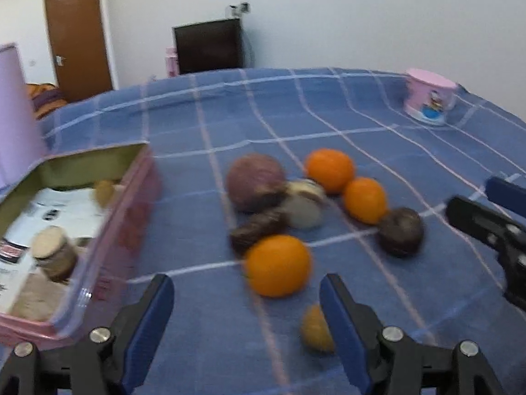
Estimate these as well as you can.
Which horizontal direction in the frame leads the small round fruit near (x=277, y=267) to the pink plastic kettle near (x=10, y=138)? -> left
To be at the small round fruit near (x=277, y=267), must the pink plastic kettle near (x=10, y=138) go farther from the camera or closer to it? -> closer
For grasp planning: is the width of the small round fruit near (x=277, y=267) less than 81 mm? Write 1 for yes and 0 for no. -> 1
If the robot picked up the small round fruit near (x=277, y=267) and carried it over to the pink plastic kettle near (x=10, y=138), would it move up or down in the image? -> up
